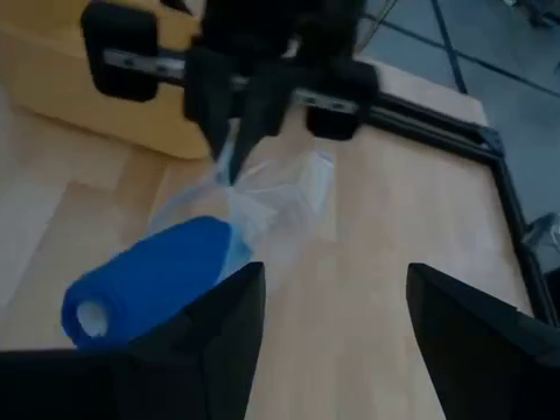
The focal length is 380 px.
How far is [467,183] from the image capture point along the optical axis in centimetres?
60.4

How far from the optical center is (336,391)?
0.369 metres

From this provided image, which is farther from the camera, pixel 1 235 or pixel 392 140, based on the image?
pixel 392 140

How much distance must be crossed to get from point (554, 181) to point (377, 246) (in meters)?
2.358

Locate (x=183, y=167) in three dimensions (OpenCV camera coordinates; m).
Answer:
(-0.112, -0.050, 0.451)

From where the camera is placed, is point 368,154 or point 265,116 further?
point 368,154

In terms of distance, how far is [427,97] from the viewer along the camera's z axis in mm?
690

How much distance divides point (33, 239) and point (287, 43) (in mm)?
292

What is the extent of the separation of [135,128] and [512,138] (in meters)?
2.556

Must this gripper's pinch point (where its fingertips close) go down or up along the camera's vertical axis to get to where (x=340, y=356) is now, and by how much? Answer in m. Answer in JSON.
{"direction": "down", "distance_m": 0.134}

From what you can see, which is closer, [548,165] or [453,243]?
[453,243]

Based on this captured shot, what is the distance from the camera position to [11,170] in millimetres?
387

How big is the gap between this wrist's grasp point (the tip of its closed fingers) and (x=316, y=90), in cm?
18.2

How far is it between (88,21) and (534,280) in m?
0.598

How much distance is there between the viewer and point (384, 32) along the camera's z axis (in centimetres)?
254.1

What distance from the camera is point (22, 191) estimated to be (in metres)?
0.380

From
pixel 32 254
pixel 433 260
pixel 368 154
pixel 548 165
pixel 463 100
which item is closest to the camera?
pixel 32 254

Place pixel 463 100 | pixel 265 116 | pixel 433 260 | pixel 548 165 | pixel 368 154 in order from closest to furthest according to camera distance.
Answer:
pixel 265 116, pixel 433 260, pixel 368 154, pixel 463 100, pixel 548 165

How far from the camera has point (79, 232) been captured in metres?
0.376

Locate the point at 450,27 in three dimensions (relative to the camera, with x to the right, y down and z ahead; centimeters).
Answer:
(135.1, -144.2, 289.9)

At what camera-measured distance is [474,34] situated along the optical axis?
2976 mm

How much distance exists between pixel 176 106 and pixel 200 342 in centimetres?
33.7

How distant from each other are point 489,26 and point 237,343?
154.69 inches

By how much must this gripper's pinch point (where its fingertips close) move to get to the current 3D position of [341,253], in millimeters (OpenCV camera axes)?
(59, 34, 349)

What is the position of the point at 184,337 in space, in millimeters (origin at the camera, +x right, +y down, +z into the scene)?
(-16, 21, 63)

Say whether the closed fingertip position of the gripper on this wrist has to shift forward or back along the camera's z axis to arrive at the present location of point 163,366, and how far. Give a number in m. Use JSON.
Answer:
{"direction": "back", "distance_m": 0.062}

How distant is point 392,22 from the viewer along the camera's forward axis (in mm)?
2645
